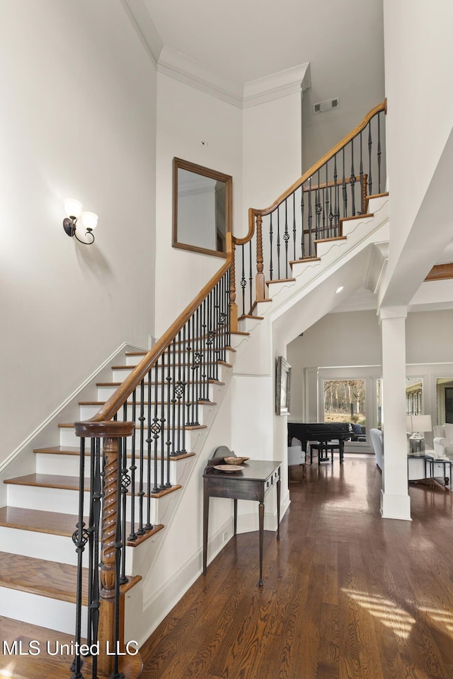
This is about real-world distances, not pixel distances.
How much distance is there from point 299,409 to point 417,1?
28.9 feet

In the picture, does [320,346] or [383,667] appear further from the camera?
[320,346]

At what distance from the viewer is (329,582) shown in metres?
2.96

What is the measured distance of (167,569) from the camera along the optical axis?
2588 mm

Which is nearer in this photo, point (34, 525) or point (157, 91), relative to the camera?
point (34, 525)

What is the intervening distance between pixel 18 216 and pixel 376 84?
598 centimetres

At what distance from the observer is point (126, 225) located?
180 inches

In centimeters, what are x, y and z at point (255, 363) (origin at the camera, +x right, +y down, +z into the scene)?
(31, 26, 429)

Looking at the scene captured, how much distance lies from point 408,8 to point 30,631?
3.63 meters

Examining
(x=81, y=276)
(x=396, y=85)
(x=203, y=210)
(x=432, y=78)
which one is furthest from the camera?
(x=203, y=210)

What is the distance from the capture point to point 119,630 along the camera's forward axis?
183cm

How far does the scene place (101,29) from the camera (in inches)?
167

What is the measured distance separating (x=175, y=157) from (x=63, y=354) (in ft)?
11.1

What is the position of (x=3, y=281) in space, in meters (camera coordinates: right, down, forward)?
(-1.60, -0.42, 2.87)

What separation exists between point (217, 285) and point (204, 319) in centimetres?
46

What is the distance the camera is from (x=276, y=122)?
6051 mm

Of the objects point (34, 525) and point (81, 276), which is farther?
point (81, 276)

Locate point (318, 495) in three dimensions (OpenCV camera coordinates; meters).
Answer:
(1.28, 2.18, 5.62)

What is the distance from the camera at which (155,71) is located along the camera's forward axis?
215 inches

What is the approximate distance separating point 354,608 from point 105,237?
12.6 feet

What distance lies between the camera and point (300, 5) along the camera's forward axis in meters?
4.97

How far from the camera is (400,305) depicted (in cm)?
473

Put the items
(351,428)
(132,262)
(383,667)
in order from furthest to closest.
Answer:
(351,428)
(132,262)
(383,667)
